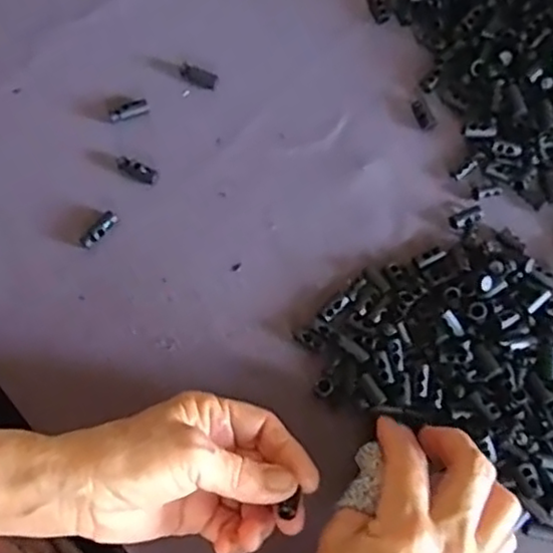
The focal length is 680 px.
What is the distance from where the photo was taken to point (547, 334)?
38.2 centimetres

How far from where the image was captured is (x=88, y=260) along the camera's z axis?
39.1cm

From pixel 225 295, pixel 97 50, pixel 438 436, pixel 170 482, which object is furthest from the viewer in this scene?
pixel 97 50

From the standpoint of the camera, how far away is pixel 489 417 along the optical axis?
37.3 centimetres

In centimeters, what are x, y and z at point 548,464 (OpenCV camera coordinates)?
(14.5, 10.1, 37.0)

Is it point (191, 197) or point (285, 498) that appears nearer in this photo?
point (285, 498)

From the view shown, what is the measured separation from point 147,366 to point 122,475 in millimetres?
97

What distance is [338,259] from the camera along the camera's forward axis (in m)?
0.408

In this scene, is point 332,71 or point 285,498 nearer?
point 285,498

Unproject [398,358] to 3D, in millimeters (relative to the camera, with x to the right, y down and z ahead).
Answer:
(67, 45, 378)

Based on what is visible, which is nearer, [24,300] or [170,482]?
[170,482]

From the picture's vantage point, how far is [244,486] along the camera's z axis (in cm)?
31.5

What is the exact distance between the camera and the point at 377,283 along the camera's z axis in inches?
15.64

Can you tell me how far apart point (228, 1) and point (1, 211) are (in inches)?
7.84

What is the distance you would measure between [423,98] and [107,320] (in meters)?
0.238

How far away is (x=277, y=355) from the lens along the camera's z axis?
1.269 feet

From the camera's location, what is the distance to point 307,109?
0.433 m

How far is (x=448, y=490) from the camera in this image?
1.049 feet

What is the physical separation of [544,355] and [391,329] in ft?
0.271

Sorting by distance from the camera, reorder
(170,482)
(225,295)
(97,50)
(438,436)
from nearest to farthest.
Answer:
(170,482), (438,436), (225,295), (97,50)

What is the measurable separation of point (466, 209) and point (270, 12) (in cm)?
17.8

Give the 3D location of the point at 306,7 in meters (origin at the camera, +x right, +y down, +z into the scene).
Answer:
(0.019, -0.174, 0.454)

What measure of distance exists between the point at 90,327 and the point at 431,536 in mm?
211
